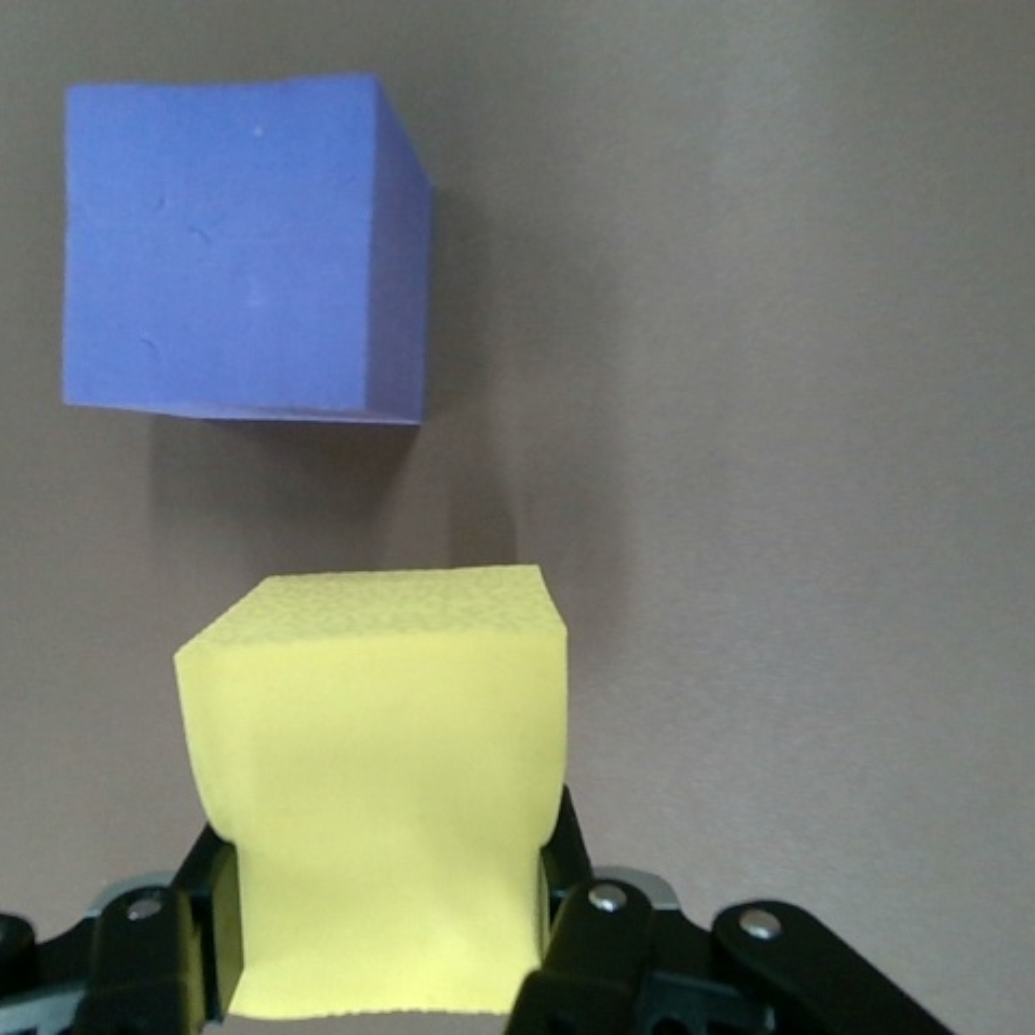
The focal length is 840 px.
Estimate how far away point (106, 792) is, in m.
0.231
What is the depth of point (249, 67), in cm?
20.9
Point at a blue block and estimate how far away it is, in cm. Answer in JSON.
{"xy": [253, 216], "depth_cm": 14.6}
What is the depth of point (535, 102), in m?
0.202
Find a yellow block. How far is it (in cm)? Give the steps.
Pixel: (376, 712)
Endpoints: (200, 799), (560, 788)
Apparent span = √((560 - 200)² + (799 - 788)²) = 360 px
Actual span ≈ 5.5 cm
Depth = focal length · actual span / apparent span = 840 · 5.5 / 360 = 12.8 cm
